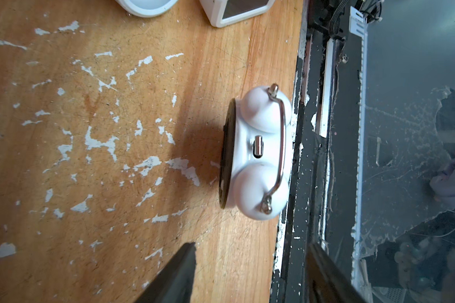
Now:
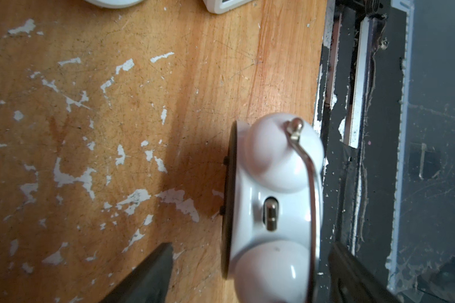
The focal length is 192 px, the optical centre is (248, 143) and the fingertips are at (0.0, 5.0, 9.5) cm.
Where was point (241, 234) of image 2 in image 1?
[238, 160]
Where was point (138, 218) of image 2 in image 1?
[150, 179]
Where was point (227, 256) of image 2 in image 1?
[228, 180]
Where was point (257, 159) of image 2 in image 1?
[249, 109]
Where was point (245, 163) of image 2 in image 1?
[242, 114]
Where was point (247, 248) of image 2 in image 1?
[242, 169]
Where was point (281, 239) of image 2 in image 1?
[265, 162]
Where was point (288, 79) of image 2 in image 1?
[271, 79]
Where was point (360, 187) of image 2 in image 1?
[329, 168]
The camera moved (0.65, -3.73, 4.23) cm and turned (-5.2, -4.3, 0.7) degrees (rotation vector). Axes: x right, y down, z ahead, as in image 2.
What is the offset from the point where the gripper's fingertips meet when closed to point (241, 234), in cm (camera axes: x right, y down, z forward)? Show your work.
Match in image 1: (238, 160)
Lens distortion: small
Corrected for the turn = (238, 160) rotated by (5.2, 4.3, -0.7) degrees = (253, 143)
Disparity in y = 143 - 234 = -91 px
Pixels from centre = 143 - 143 = 0 px
Depth = (focal length * move down - pixels from centre * move ahead) / disparity = (192 * (-3.73) - 0 * 4.23) / (-91) = (-716.16 - 0) / (-91) = -716.16 / (-91) = 7.9 cm
Right of the camera: about -0.3 cm
Down from the camera: about 3.5 cm
From the fingertips = (right, down, depth) - fingertips = (-0.3, 3.5, 7.9) - (0.0, 5.0, 9.5) = (-0.3, -1.5, -1.6) cm
Between the fingers? no
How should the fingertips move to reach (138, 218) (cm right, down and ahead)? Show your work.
Match in image 1: (150, 179)
Lens distortion: small
Corrected for the turn = (150, 179) rotated by (5.2, 4.3, -0.7) degrees = (169, 161)
Disparity in y = 161 - 218 = -57 px
Pixels from centre = 161 - 143 = 18 px
Depth = (focal length * move down - pixels from centre * move ahead) / disparity = (192 * (-3.73) - 18 * 4.23) / (-57) = (-716.16 - 76.14) / (-57) = -792.3 / (-57) = 13.9 cm
Right of the camera: about -7.9 cm
Down from the camera: about 5.1 cm
From the fingertips = (right, down, depth) - fingertips = (-7.9, 5.1, 13.9) - (0.0, 5.0, 9.5) = (-7.9, 0.1, 4.4) cm
Between the fingers? no
